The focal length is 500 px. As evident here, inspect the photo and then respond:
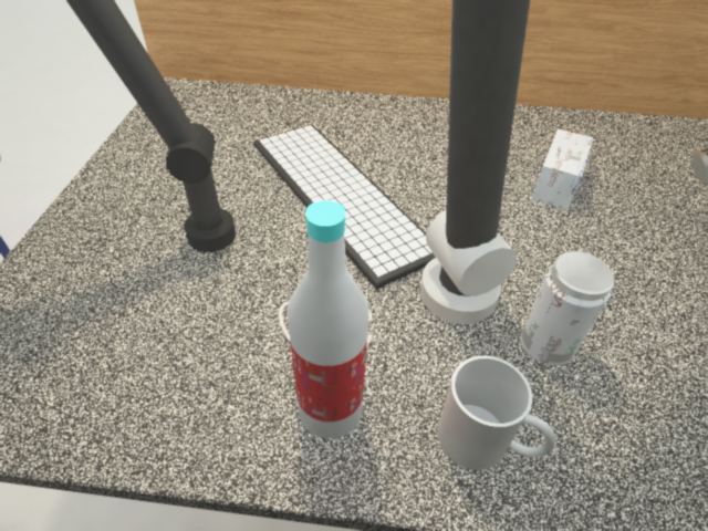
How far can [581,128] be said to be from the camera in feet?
3.46

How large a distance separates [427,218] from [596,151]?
41.9cm

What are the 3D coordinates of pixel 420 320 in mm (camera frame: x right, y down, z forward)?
(92, 75, 691)

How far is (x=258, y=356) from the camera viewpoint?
0.64 metres

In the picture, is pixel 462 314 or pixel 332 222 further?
pixel 462 314

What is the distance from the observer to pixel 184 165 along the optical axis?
66.2 cm

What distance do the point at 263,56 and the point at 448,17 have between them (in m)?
0.41

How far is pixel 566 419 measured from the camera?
0.59 m

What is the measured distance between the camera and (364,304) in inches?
17.84

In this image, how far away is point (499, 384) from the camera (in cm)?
55.0

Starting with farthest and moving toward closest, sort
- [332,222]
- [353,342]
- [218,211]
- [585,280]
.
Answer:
[218,211] > [585,280] > [353,342] > [332,222]

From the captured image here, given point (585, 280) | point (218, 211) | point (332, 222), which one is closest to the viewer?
point (332, 222)

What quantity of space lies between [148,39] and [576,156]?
0.93m

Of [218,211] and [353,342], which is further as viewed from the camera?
[218,211]

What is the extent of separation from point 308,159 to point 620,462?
0.67 meters

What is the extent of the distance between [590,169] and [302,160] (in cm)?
54.4

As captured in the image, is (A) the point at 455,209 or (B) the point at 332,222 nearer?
(B) the point at 332,222

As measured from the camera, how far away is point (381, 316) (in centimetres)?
69.4

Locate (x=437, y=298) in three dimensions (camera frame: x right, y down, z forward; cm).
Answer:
(11.2, 4.4, 67.5)

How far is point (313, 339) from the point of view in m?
0.44

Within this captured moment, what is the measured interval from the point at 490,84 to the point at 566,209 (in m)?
0.49

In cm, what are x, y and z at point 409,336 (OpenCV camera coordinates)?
(7.5, 9.6, 67.1)

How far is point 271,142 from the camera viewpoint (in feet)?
3.18
